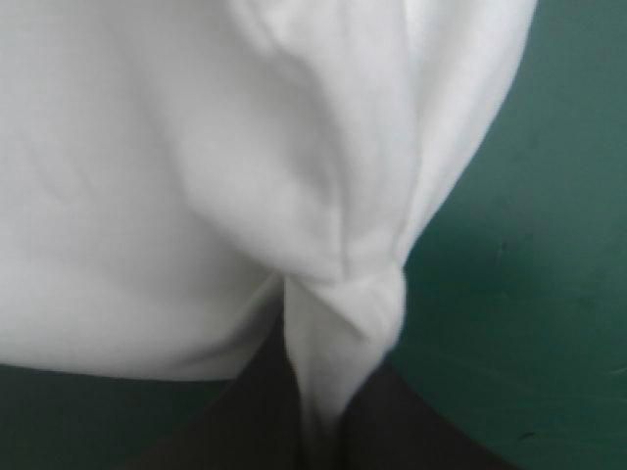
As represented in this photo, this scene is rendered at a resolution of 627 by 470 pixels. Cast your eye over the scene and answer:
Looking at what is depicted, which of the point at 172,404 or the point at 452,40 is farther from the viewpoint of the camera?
the point at 172,404

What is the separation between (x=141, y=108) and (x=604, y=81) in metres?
0.105

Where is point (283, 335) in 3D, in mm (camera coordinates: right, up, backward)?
(-6, -26, -100)

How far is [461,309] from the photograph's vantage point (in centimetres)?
12.6

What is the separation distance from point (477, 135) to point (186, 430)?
85mm

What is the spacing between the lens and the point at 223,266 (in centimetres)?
11.9

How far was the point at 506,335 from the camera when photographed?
0.128 m

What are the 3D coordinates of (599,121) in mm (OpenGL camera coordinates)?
(66, 21, -113)

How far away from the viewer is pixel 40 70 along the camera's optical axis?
0.359 feet

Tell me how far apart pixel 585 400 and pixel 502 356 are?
2.7cm

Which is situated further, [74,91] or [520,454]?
[520,454]

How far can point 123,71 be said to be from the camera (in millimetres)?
109

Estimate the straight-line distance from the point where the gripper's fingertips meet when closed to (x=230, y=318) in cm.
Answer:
2.3

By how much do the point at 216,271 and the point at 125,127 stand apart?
0.040 metres

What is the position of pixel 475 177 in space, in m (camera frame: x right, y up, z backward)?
(0.039, 0.008, -0.117)

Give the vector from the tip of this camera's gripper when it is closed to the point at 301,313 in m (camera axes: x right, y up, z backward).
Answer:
(-0.004, 0.010, 0.015)

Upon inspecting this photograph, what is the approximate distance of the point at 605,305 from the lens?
0.125 meters

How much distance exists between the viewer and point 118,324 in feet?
0.404

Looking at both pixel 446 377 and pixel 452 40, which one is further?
pixel 446 377

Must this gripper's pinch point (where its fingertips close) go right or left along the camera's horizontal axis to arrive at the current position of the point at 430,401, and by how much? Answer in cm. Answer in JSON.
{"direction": "right", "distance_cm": 3.1}

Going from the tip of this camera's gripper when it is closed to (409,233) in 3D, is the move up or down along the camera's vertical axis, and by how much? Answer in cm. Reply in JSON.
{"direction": "up", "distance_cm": 2.7}

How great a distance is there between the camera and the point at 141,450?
0.137 m

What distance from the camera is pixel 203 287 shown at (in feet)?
0.399

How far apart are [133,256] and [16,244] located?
0.094 ft

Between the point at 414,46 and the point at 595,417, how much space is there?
4.40 inches
